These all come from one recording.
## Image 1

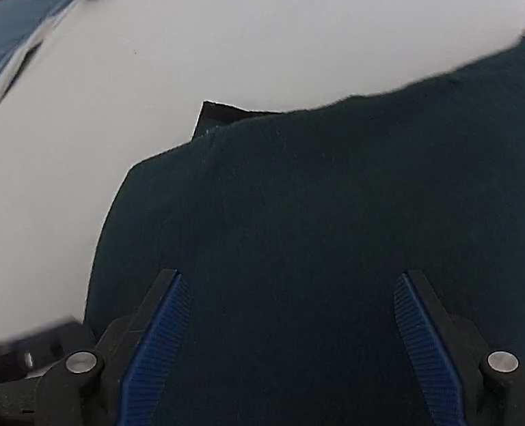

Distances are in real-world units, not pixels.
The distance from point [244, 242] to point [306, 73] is 15.7 cm.
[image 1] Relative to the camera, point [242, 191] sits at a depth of 21.4 cm.
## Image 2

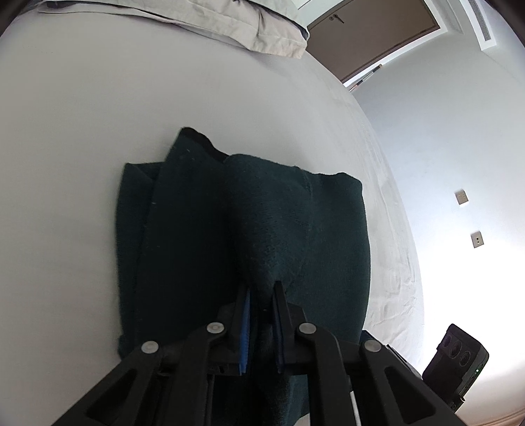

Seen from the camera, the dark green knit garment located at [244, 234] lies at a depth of 12.6 cm.
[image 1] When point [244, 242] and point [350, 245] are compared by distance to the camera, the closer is point [350, 245].
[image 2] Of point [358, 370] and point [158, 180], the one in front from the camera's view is point [358, 370].
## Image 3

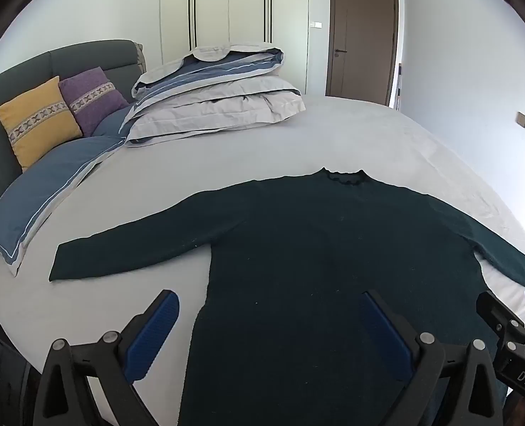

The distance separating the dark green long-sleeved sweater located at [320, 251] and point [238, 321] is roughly 14.9 cm.
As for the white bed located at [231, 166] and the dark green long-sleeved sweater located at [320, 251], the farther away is the white bed.
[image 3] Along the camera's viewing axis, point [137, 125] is 67.1 cm out.
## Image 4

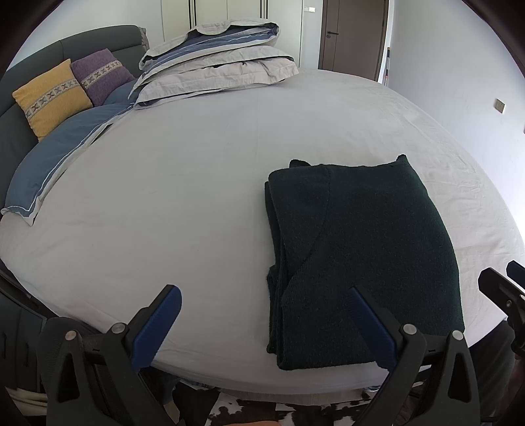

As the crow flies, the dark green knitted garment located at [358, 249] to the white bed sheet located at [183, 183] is 26.2 cm.
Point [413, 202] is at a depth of 20.1 cm.
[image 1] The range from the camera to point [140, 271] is 22.8 cm.
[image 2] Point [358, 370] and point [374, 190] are 59.2 cm apart.
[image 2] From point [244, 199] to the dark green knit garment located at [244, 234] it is 2.3 cm.
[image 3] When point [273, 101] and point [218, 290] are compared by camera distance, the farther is point [273, 101].
